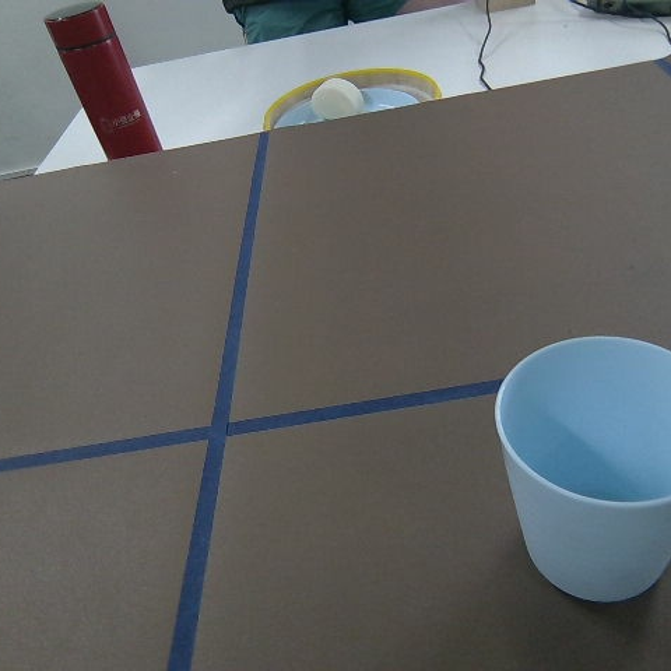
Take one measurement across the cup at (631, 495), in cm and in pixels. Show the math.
Physical span ≈ 9.9 cm
Opposite edges: (592, 337), (654, 584)
Span in the image = √((654 − 592)² + (584 − 337)²) = 255 px
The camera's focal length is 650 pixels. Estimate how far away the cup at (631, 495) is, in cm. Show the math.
Depth = focal length × physical span ÷ span in the image = 650 × 9.9 ÷ 255 = 25.2 cm
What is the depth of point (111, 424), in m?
0.382
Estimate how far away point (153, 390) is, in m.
0.398
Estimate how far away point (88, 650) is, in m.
0.279
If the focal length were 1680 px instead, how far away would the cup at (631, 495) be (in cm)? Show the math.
Depth = focal length × physical span ÷ span in the image = 1680 × 9.9 ÷ 255 = 65.2 cm
